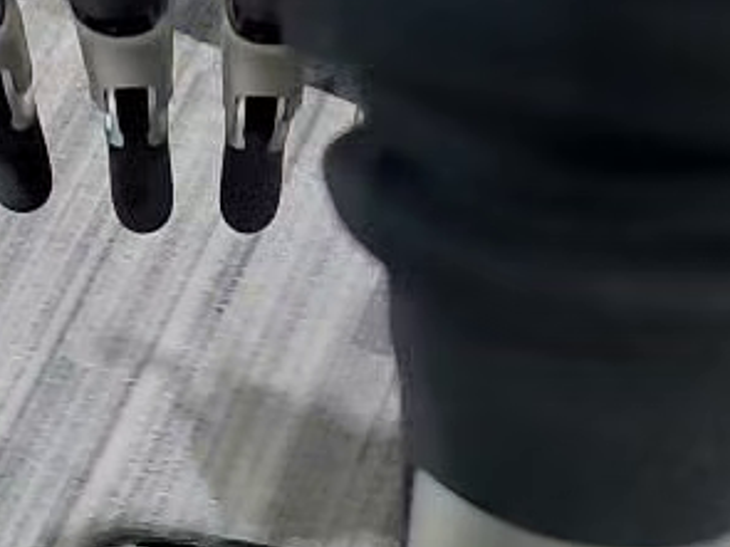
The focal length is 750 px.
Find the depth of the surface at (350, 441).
roughly 20.5 inches
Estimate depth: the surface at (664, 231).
roughly 2.2 inches
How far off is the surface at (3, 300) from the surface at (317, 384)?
roughly 9.7 inches
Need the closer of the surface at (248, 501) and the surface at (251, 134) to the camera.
the surface at (251, 134)
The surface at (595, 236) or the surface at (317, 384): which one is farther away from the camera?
the surface at (317, 384)
